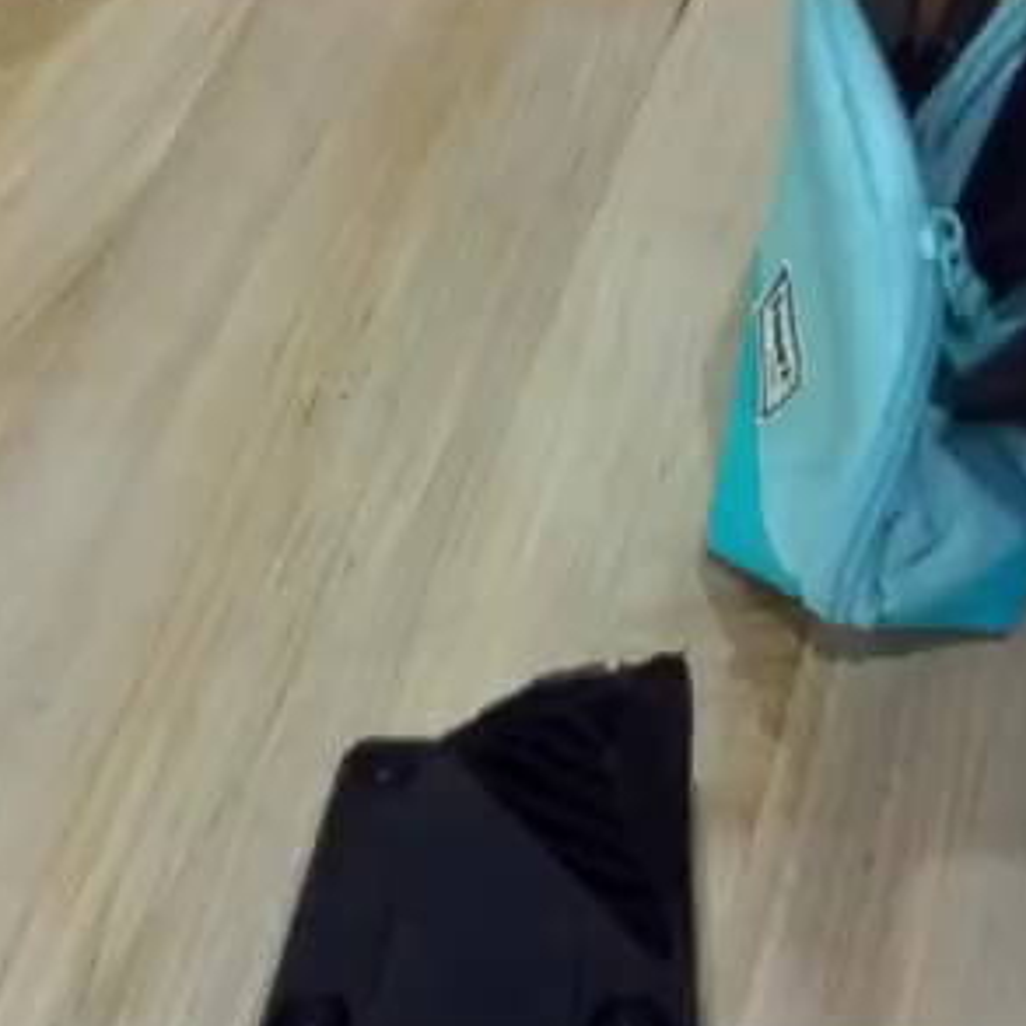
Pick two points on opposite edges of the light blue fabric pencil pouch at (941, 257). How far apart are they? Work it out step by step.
True size ≈ 12.1 cm
Opposite edges: (884, 624), (975, 39)
Size in pixels = sqrt((975 - 884)^2 + (624 - 39)^2) = 592 px
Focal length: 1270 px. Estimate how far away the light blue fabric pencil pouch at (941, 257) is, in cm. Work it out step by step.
Distance = focal length * true size / size in pixels = 1270 * 12.1 / 592 = 26.0 cm
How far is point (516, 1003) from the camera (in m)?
0.13
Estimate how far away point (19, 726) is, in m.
0.31
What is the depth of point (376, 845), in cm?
15.1
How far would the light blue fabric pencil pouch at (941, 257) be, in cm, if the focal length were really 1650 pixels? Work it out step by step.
Distance = focal length * true size / size in pixels = 1650 * 12.1 / 592 = 33.7 cm
